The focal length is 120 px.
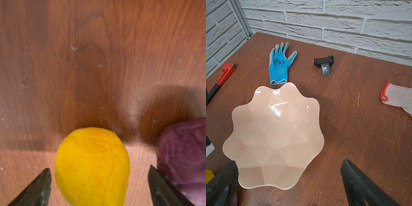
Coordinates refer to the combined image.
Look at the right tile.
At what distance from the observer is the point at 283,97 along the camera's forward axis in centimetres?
34.8

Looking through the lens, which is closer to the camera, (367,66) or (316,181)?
(316,181)

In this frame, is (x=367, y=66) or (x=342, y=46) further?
(x=342, y=46)

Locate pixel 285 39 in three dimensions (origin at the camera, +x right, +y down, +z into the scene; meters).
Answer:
(-0.124, -0.302, 0.569)

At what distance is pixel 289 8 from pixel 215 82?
1.445 feet

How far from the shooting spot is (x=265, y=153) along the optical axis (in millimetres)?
299

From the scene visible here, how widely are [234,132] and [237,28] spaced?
614mm

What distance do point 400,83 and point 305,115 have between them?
1.000ft

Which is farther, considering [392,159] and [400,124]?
[400,124]

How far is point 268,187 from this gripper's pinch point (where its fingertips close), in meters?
0.24

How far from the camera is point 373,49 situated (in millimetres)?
450

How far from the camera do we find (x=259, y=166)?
261mm

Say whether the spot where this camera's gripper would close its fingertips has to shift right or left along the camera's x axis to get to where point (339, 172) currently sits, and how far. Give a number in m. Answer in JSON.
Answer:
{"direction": "right", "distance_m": 0.084}

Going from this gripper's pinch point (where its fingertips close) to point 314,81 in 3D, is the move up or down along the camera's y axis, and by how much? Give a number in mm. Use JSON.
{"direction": "up", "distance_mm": 122}

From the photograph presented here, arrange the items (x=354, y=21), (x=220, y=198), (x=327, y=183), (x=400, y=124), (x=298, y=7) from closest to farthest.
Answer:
(x=220, y=198) → (x=327, y=183) → (x=400, y=124) → (x=354, y=21) → (x=298, y=7)

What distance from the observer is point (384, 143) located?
31.8 cm

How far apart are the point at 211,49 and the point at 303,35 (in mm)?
475

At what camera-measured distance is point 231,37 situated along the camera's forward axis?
59.3 centimetres

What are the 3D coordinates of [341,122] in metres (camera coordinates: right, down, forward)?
(0.085, 0.051, 0.347)

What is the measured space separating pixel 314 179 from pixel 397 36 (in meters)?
0.45

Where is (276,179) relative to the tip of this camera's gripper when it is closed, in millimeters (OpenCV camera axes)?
(-51, 99, 141)

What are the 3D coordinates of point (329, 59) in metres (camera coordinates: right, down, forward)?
(0.068, -0.152, 0.442)

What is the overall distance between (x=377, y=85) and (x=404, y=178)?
23.0 centimetres

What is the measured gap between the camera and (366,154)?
1.005 feet

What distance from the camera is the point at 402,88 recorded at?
1.239ft

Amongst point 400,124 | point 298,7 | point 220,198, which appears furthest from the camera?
point 298,7

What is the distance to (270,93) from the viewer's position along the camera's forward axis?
34.7 centimetres
